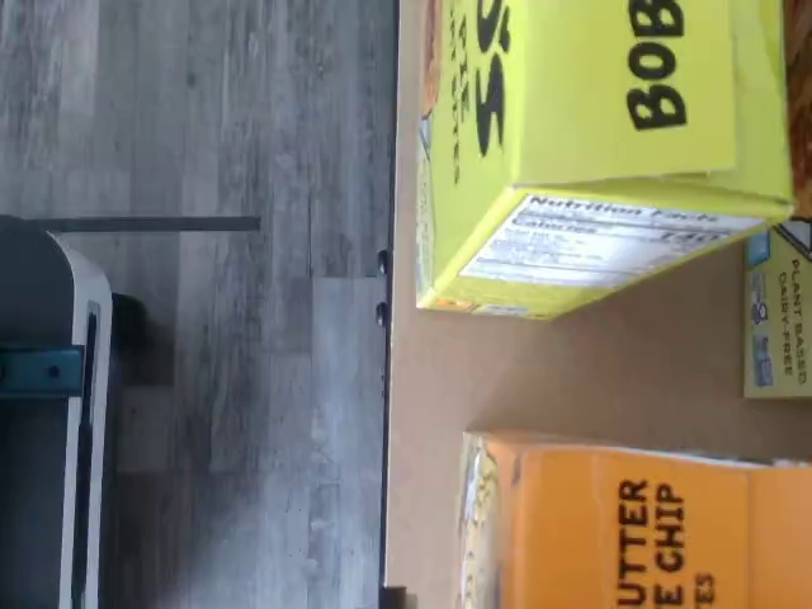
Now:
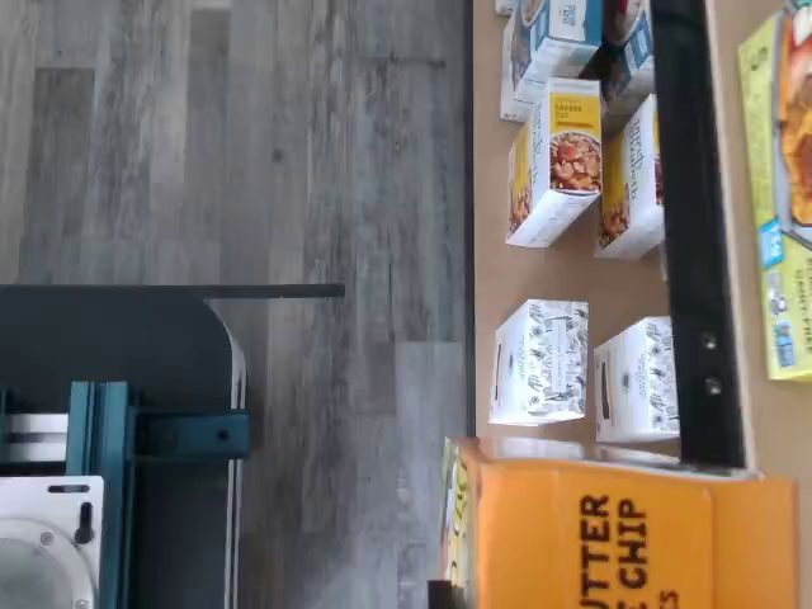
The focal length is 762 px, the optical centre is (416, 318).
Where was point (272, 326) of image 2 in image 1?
[183, 261]
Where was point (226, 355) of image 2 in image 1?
[68, 289]
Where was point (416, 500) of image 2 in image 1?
[331, 440]
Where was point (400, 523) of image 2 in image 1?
[313, 463]
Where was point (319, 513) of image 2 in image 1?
[229, 452]
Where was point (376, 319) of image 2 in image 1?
[293, 253]
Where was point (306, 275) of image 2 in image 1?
[220, 207]
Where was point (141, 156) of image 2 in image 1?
[51, 82]
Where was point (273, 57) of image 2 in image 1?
out of view
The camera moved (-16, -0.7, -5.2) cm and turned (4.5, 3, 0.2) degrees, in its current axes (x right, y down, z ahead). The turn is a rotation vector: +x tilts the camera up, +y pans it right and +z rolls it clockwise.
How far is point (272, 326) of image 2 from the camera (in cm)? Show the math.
Same point in image 1: (183, 261)
Lens distortion: small
Corrected for the turn = (183, 261) rotated by (-4.5, -3, -0.2) degrees = (139, 321)
Parallax in x = 139 - 272 = -133 px
Pixels from centre = 139 - 416 = -277 px
Depth = (focal length * move right - pixels from centre * move ahead) / parallax = (762 * (-16) - (-277) * (-5.2)) / (-133) = (-12192 - 1440.4) / (-133) = -13632.4 / (-133) = 102.5 cm
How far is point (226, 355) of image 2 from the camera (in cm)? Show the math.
Same point in image 1: (68, 289)
Lens distortion: small
Corrected for the turn = (68, 289) rotated by (-4.5, -3, -0.2) degrees = (18, 350)
Parallax in x = 18 - 226 = -208 px
Pixels from centre = 18 - 416 = -398 px
Depth = (focal length * move right - pixels from centre * move ahead) / parallax = (762 * (-16) - (-398) * (-5.2)) / (-208) = (-12192 - 2069.6) / (-208) = -14261.6 / (-208) = 68.6 cm
